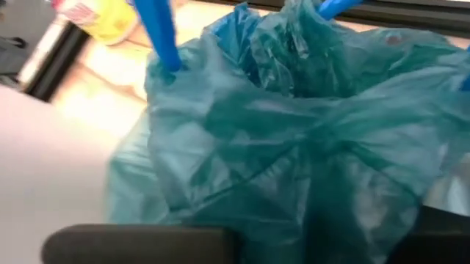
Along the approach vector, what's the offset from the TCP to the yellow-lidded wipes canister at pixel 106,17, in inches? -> 13.0
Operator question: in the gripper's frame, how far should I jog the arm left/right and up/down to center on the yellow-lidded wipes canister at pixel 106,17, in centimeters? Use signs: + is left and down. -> (+22.2, -9.7)
